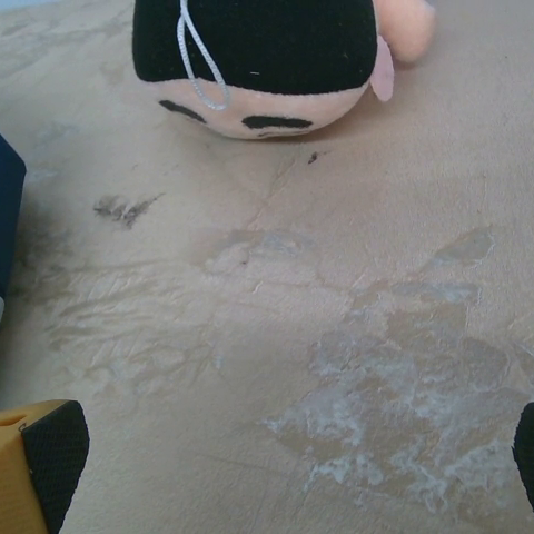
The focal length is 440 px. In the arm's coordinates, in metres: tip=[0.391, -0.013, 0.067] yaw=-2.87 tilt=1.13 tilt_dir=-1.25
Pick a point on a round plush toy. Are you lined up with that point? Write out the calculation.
Round plush toy: pixel (267, 57)
Where the gripper would land if it went straight down: (325, 482)
Gap right in the image ~ -0.009 m
Gap up in the image ~ 0.127 m
Image right, in the arm's axes = (cos(yaw), sin(yaw)) = (cos(-2.87), sin(-2.87)) = (-0.963, -0.268)
Image up, in the arm's axes = (-sin(yaw), cos(yaw)) = (0.268, -0.963)
Move = gap right * image right + gap up * image up = -0.009 * (-0.963, -0.268) + 0.127 * (0.268, -0.963) = (0.043, -0.120) m
New position = tip + move = (0.391, -0.013) + (0.043, -0.120) = (0.434, -0.133) m
Distance to move = sqrt(0.043**2 + (-0.120)**2) = 0.127 m
Lined up (within 0.02 m)? 0.127 >= 0.02, so no
